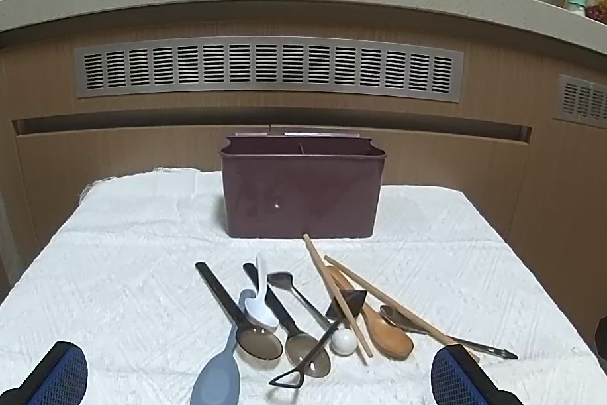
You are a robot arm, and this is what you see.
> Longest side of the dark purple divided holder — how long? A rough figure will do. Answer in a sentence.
At full length, the dark purple divided holder measures close to 180 millimetres.
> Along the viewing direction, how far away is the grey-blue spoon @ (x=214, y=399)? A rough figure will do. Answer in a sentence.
The depth of the grey-blue spoon @ (x=214, y=399) is 266 millimetres.
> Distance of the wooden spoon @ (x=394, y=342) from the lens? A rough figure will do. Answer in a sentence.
The wooden spoon @ (x=394, y=342) lies at roughly 319 millimetres from the camera.
